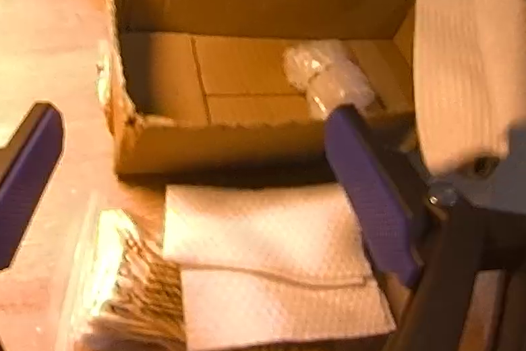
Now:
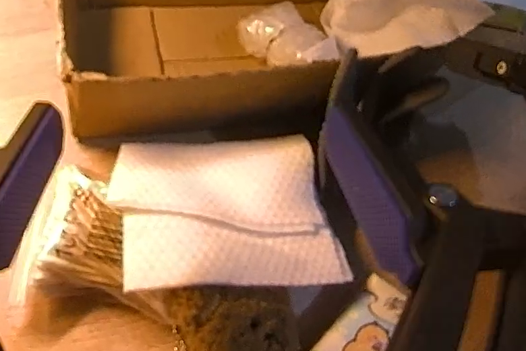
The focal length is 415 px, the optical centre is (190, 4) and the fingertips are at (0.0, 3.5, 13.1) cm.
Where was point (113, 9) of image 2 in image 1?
[153, 34]
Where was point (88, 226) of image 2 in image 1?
[144, 280]
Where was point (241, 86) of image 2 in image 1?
[295, 131]
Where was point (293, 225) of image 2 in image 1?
[344, 277]
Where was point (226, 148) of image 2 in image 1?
[277, 195]
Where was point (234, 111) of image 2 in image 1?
[285, 154]
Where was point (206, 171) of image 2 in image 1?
[258, 220]
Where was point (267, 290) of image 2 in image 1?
[326, 343]
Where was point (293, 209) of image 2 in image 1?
[344, 262]
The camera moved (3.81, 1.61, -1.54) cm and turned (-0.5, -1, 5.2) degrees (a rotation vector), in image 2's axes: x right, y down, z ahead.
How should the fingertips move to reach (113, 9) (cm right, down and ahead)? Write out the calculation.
In image 1: (153, 34)
Lens distortion: small
Corrected for the turn = (153, 34) rotated by (0.5, 1, -5.2) degrees = (163, 33)
Parallax in x = 163 - 113 = 50 px
Pixels from centre = 163 - 190 = -27 px
Depth = (focal length * move right - pixels from centre * move ahead) / parallax = (415 * 3.81 - (-27) * (-1.54)) / 50 = (1581.15 - 41.58) / 50 = 1539.57 / 50 = 30.8 cm
Right of the camera = (x - centre x) * depth / focal length = (113 - 190) * 30.8 / 415 = -5.7 cm
Down from the camera = (y - centre y) * depth / focal length = (9 - 4) * 30.8 / 415 = 0.4 cm
Offset = (right, down, depth) - fingertips = (-5.7, 0.4, 30.8) - (0.0, 3.5, 13.1) = (-5.7, -3.1, 17.7) cm
Between the fingers? no
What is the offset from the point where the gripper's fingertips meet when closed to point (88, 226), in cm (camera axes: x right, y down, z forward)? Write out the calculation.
In image 1: (144, 280)
Lens distortion: too large to triangulate
Depth by eye ≈ 16.1 cm
Right of the camera ≈ -4.5 cm
Down from the camera ≈ 9.8 cm
Offset = (right, down, depth) - fingertips = (-4.5, 9.8, 16.1) - (0.0, 3.5, 13.1) = (-4.5, 6.3, 3.0) cm
Between the fingers? no
